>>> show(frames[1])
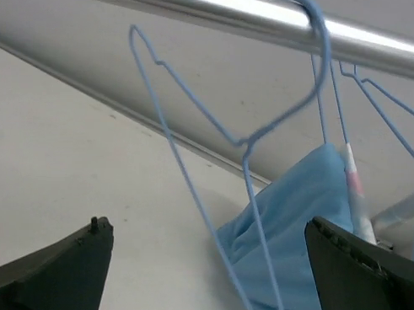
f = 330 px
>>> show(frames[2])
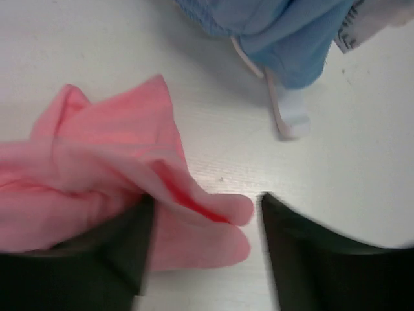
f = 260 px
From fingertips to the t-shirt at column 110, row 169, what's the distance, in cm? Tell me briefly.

About 9.7 centimetres.

